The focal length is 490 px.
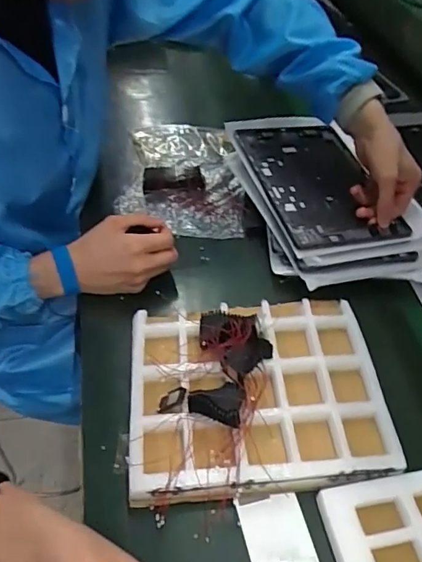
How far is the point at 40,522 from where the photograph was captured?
1.111 feet

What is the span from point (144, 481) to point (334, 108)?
0.506 metres

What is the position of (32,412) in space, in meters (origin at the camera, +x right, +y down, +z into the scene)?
(-0.297, 0.219, 0.806)

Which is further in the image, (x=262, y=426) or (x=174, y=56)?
(x=174, y=56)

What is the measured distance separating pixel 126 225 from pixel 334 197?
0.909ft

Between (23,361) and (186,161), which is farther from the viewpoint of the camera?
(186,161)

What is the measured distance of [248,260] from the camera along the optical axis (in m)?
0.643

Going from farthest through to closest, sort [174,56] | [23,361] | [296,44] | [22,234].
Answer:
[174,56] > [23,361] > [296,44] > [22,234]

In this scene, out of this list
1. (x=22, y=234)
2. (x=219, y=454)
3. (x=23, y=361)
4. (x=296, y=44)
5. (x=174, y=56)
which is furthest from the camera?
(x=174, y=56)

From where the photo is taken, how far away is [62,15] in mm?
479

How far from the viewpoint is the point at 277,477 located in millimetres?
427

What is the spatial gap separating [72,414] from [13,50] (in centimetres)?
52.8

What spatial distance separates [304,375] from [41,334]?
1.261ft

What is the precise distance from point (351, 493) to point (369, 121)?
425mm

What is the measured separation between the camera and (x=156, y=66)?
1055mm

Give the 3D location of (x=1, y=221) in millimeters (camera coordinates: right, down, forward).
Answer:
(-215, -60, 511)

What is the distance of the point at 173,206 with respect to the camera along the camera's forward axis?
72.0 cm

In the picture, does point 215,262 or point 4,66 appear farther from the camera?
point 215,262

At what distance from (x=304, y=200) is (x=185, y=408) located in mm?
336

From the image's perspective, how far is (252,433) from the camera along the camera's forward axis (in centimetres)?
47.7

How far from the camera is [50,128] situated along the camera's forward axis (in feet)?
1.741

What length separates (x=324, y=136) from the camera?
767 millimetres

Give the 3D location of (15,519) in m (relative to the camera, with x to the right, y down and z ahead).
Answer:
(-0.139, 0.170, 0.340)
